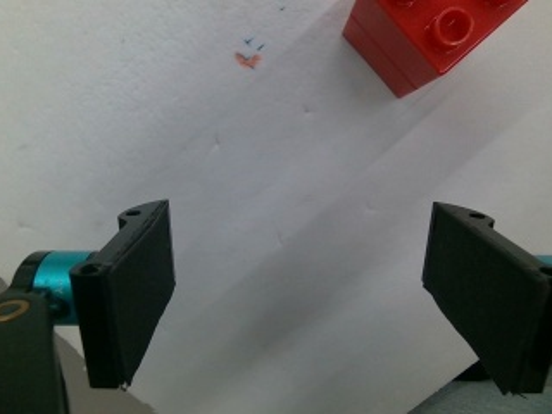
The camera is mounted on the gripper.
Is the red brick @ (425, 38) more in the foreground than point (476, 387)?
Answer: yes
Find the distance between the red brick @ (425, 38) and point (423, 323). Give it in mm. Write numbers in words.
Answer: ninety-nine millimetres
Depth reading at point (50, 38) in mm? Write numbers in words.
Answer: one hundred thirty-nine millimetres
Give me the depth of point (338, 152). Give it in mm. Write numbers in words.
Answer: one hundred thirty-seven millimetres
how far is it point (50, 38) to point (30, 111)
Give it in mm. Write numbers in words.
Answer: twenty-nine millimetres
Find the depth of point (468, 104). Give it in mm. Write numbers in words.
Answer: one hundred thirty-three millimetres
